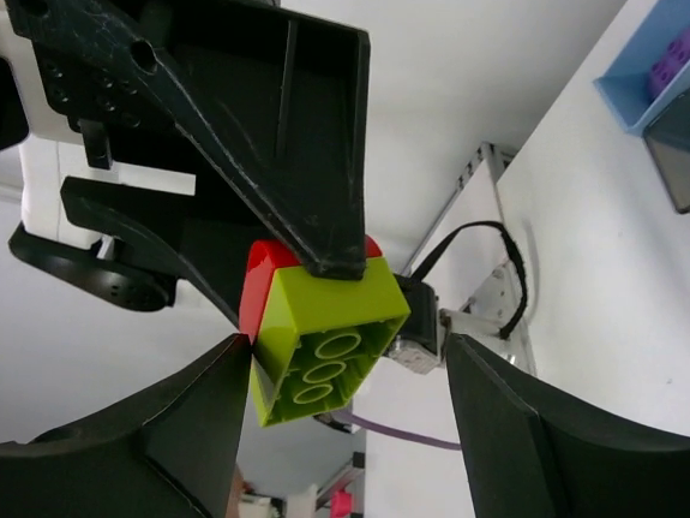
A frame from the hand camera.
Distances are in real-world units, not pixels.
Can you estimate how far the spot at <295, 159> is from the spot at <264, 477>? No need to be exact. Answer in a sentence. As the crow flies, the spot at <264, 477> to the spot at <295, 159> is 2055 millimetres.
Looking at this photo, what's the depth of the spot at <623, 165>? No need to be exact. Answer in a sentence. Looking through the camera, the spot at <623, 165> is about 423 millimetres away.
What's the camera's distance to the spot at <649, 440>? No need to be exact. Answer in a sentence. Measured from the camera, the spot at <649, 440> is 62 millimetres away.
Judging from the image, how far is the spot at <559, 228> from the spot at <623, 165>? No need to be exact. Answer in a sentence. Going straight from the spot at <559, 228> to the spot at <623, 165> covers 92 millimetres.
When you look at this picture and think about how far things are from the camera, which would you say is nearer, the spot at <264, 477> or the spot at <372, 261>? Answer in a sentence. The nearer to the camera, of the spot at <264, 477> and the spot at <372, 261>, is the spot at <372, 261>.
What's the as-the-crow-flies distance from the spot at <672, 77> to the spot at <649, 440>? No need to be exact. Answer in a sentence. The distance of the spot at <672, 77> from the spot at <649, 440> is about 368 millimetres.
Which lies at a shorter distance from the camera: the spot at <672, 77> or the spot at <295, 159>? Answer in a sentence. Of the spot at <672, 77> and the spot at <295, 159>, the shallower in depth is the spot at <295, 159>.
